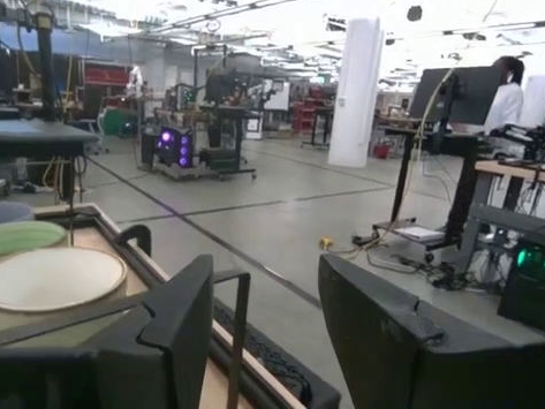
Q1. On which side, left or right, of the fingers is the white mug at (45,281)? Answer in a sentence.
A1. To bring the tool in line with the white mug at (45,281), nudge it left.

Q2. How far ahead of your fingertips is the white mug at (45,281), counting only the way the gripper faces? Round it. Answer in a sentence.
A2. Along where the gripper points, the separation between its tips and the white mug at (45,281) is 12 cm.

